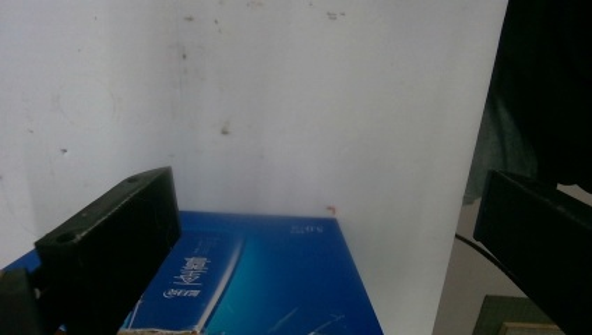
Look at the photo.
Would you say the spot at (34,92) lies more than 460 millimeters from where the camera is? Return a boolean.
False

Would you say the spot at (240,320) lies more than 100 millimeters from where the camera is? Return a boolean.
True

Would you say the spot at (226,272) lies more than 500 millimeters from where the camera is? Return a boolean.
False

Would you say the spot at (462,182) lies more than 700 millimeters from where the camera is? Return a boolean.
False

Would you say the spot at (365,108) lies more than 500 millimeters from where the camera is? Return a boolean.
False

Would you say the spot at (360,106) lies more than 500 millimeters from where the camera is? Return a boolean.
False

